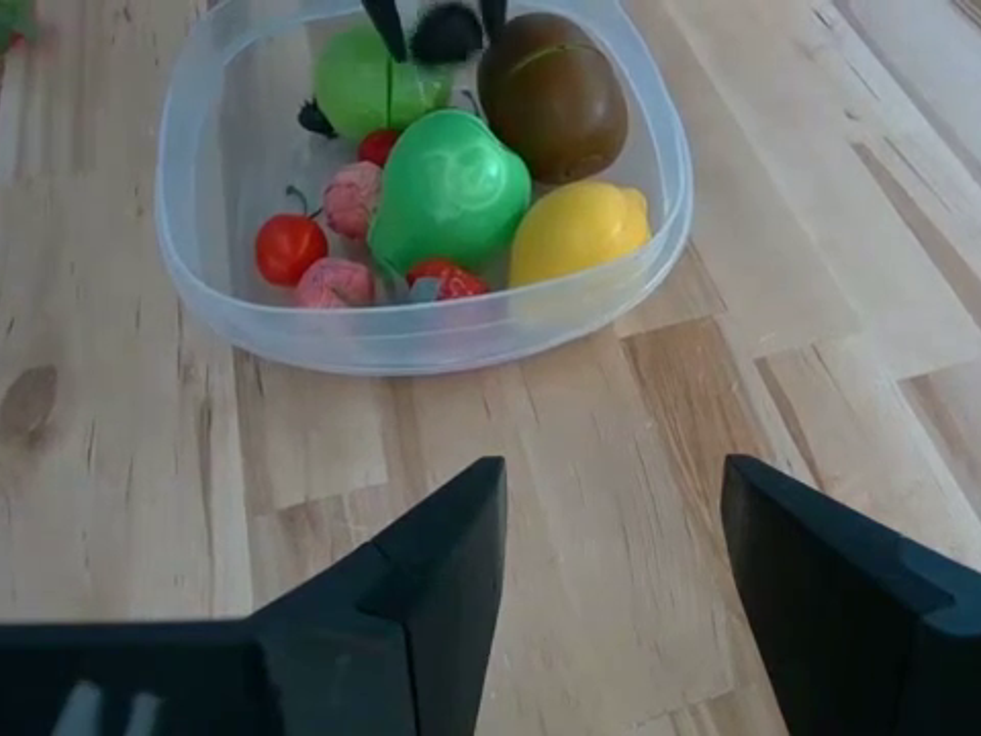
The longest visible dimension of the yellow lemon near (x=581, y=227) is 1.8 inches.
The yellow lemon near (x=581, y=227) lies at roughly 8.1 inches from the camera.
